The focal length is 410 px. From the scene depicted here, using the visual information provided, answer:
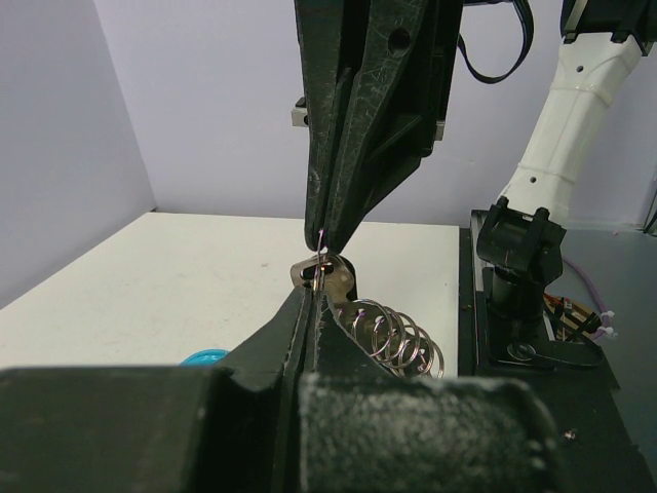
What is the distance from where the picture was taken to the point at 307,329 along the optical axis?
10.2 cm

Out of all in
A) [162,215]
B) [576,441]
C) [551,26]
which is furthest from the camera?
[162,215]

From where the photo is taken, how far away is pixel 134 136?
914 millimetres

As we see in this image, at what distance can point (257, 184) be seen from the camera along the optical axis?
893mm

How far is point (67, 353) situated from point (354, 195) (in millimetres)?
549

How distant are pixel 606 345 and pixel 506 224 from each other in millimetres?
194

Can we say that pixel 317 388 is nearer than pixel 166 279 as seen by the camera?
Yes

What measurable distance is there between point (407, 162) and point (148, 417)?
17.7 centimetres

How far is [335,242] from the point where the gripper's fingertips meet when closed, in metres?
0.023

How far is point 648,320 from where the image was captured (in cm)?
50.3

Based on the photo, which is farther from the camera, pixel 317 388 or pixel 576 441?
pixel 576 441

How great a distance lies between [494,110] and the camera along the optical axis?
0.692m

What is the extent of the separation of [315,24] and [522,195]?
36.6 centimetres

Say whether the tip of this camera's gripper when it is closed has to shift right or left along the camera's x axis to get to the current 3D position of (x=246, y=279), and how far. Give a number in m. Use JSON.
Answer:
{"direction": "left", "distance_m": 0.125}

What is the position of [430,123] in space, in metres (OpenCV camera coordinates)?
(0.048, -0.058, 0.185)

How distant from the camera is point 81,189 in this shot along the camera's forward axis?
30.90 inches

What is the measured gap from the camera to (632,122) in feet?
2.084

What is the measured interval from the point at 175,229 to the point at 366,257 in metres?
0.425

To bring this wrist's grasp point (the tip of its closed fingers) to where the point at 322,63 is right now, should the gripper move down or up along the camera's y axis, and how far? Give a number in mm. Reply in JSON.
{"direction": "up", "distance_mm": 89}

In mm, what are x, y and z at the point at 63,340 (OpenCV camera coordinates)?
(-370, 125, 561)

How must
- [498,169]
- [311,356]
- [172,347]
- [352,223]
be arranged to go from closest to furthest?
[311,356]
[352,223]
[172,347]
[498,169]

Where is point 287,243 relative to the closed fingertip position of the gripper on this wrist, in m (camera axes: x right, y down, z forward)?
(-0.067, -0.031, 0.608)

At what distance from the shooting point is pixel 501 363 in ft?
1.499

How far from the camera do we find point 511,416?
3.1 centimetres

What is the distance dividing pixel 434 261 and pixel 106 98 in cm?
73.6

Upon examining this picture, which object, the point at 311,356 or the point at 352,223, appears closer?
the point at 311,356

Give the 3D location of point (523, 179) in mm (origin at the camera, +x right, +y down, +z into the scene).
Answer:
(218, -80, 445)
